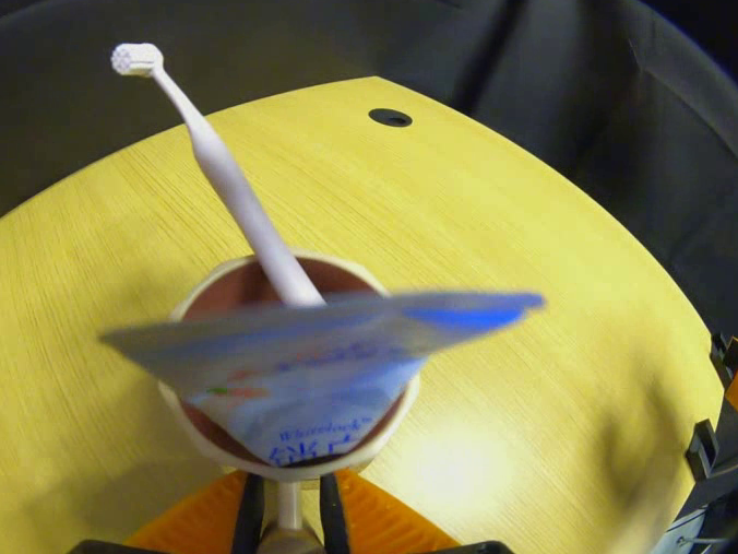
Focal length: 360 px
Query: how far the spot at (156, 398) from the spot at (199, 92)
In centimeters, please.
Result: It comes to 32.1 centimetres.
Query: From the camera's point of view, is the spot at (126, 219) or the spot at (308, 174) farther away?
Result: I'd go with the spot at (308, 174).
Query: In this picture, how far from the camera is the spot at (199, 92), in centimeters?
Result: 27.7 centimetres, roughly.
